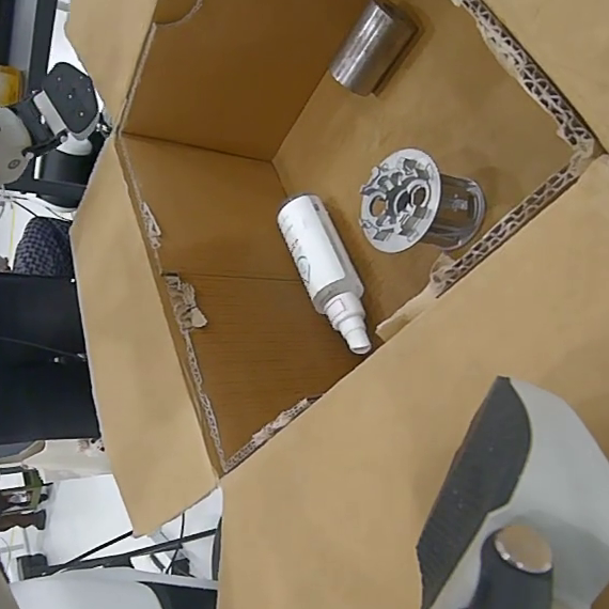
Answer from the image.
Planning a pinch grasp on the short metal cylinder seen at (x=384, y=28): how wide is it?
about 0.036m
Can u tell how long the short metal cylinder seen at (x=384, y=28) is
about 0.055m
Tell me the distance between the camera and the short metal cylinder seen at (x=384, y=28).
about 0.311m
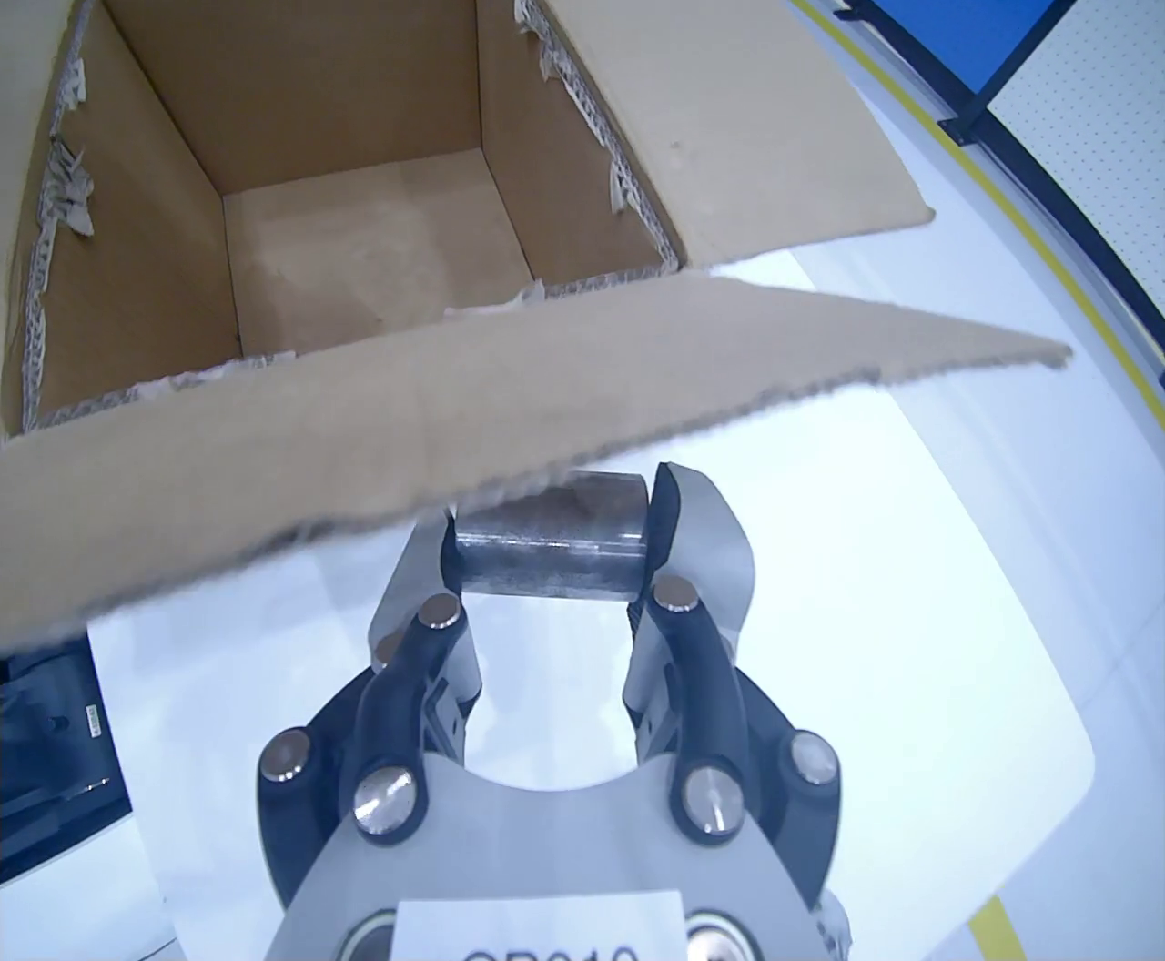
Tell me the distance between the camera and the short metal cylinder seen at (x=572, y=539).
about 0.110m
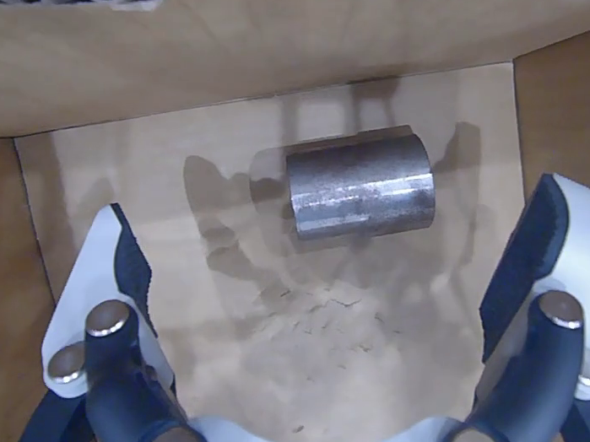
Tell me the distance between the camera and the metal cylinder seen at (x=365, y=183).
about 0.146m
